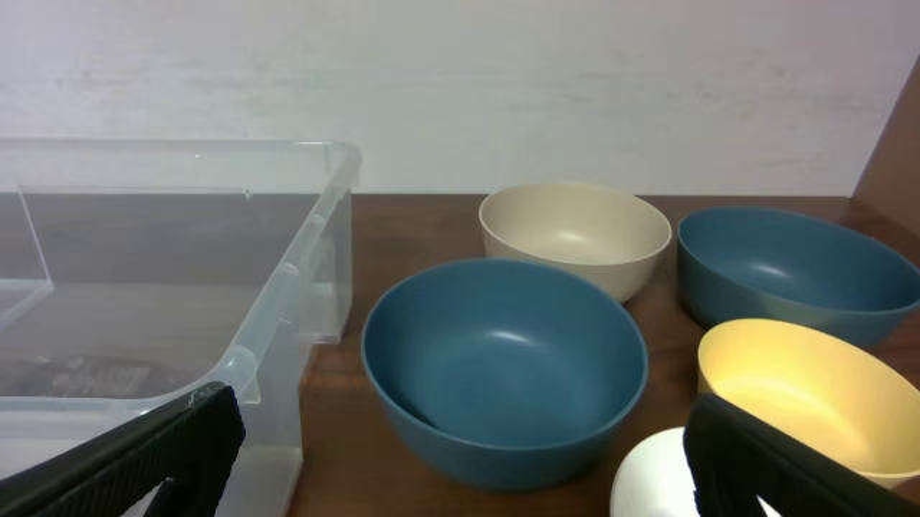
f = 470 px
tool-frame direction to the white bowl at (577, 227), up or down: Down
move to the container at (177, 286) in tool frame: Left 24.8 cm, then down 12.3 cm, then forward 28.8 cm
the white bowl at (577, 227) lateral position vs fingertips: Right 12.4 cm
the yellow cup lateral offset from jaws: Right 22.3 cm
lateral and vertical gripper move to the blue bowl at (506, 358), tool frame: Right 3.7 cm, then down 14.4 cm
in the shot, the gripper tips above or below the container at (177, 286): Below
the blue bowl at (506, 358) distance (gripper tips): 26.1 cm
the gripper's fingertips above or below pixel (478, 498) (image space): Above
